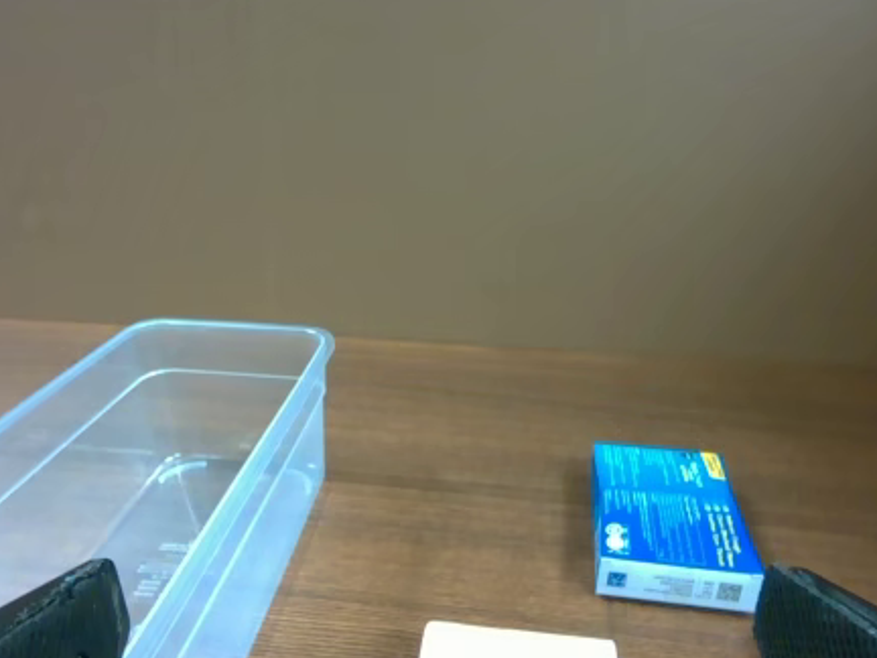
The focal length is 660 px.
Compared with the jaws, the blue box at pixel x=675, y=547 is off to the right.
Looking down the gripper's axis, the fingertips are behind the blue box at pixel x=675, y=547 by 7.9 inches.
